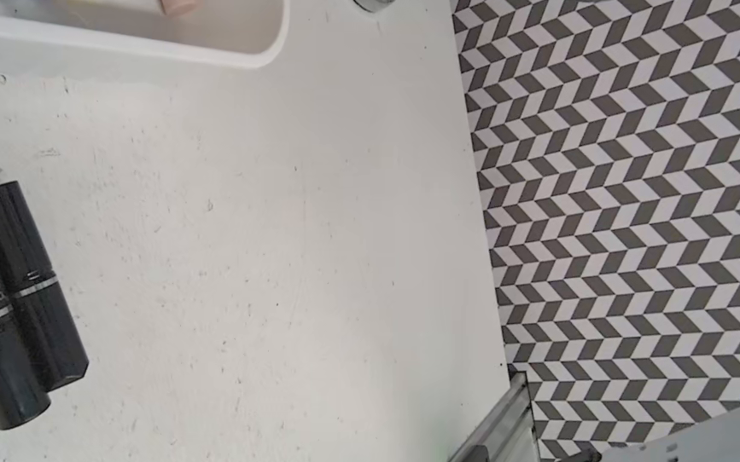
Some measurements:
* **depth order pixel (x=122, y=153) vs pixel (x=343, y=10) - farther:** pixel (x=343, y=10)
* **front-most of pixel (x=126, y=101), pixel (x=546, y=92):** pixel (x=126, y=101)
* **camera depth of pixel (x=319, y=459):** 389 mm
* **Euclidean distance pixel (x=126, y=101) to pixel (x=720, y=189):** 675 mm
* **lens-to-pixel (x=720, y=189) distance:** 732 mm
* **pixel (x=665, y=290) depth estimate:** 769 mm
